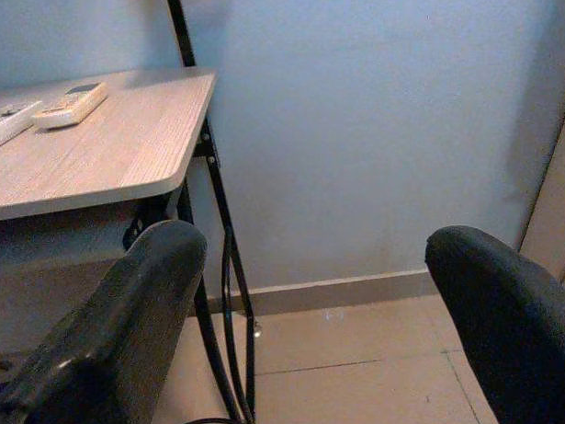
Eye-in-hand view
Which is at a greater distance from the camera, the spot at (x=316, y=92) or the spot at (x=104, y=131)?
The spot at (x=316, y=92).

